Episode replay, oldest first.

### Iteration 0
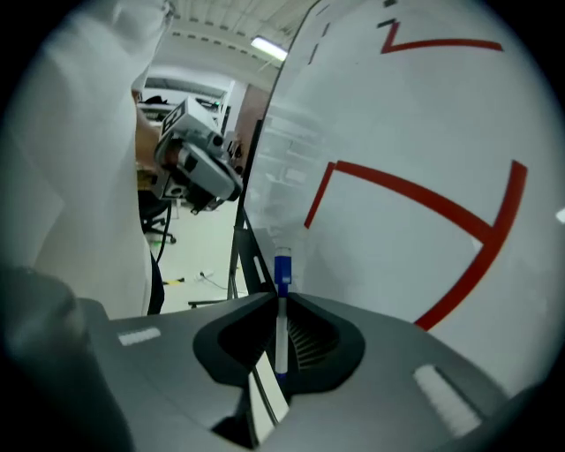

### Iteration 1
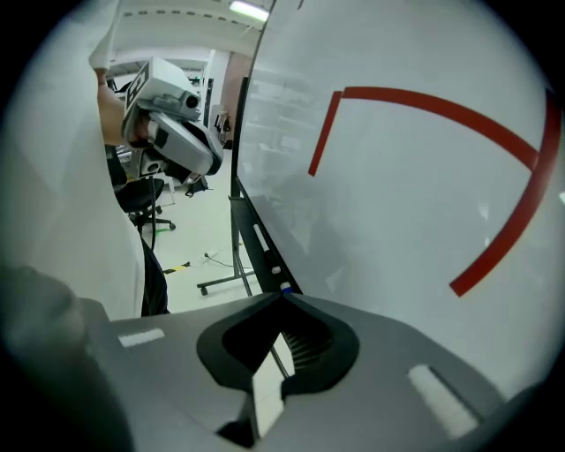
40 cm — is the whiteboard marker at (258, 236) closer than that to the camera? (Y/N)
Y
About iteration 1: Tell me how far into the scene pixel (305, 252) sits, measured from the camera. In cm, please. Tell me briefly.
Close to 14.8 cm.
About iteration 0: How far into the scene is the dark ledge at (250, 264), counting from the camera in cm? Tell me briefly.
About 26.8 cm.
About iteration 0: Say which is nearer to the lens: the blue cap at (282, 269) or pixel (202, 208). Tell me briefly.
The closer one is the blue cap at (282, 269).
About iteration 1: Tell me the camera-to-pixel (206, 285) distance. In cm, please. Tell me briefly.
It's roughly 79.5 cm from the lens.
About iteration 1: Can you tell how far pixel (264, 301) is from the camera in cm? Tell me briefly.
Around 9.2 cm.
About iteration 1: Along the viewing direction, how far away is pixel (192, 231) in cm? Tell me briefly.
Roughly 118.6 cm from the viewpoint.
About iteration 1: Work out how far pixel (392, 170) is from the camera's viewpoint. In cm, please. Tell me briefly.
6.2 cm from the camera.
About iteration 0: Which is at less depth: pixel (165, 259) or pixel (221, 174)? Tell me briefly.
Closer: pixel (221, 174)
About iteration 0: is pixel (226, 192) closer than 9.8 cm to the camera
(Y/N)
N
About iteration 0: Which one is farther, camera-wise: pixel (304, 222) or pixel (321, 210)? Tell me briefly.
Pixel (304, 222), I'd say.
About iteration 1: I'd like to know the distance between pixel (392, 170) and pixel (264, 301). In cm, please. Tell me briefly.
About 12.3 cm.
